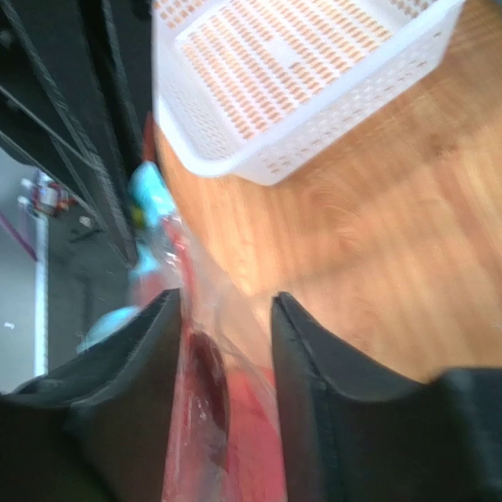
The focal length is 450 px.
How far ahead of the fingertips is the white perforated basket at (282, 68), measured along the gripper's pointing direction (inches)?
That'd be 14.3 inches.
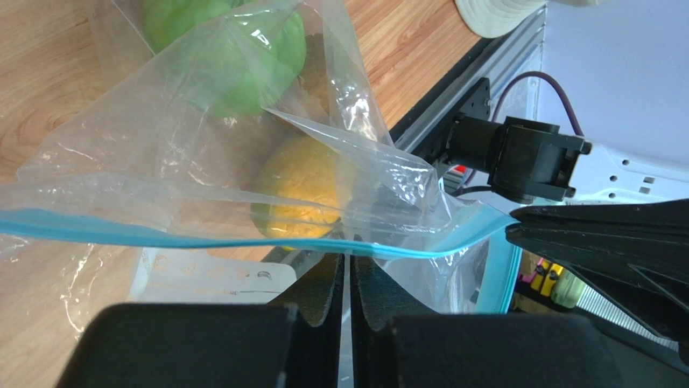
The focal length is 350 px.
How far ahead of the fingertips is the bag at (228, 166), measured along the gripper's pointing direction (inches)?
That'd be 3.5 inches.
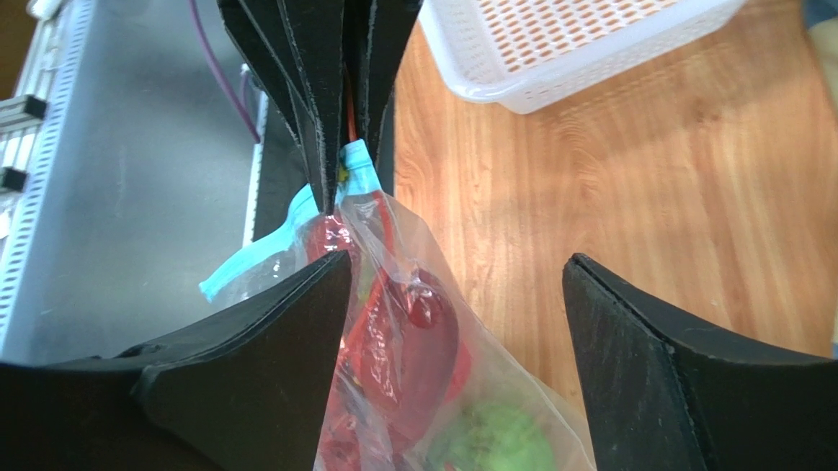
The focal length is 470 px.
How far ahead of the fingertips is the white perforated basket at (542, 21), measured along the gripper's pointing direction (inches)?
That'd be 13.2 inches.
